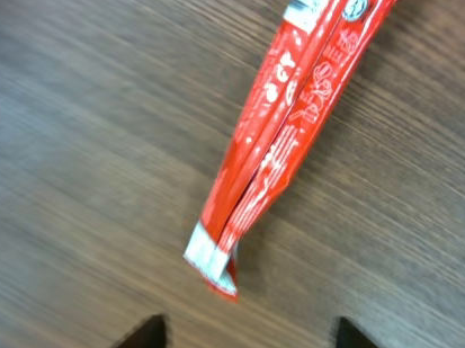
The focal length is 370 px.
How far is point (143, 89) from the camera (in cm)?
14.5
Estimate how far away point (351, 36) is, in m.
0.112
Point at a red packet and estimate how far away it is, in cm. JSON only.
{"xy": [329, 26], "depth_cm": 11.1}
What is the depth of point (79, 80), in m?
0.148
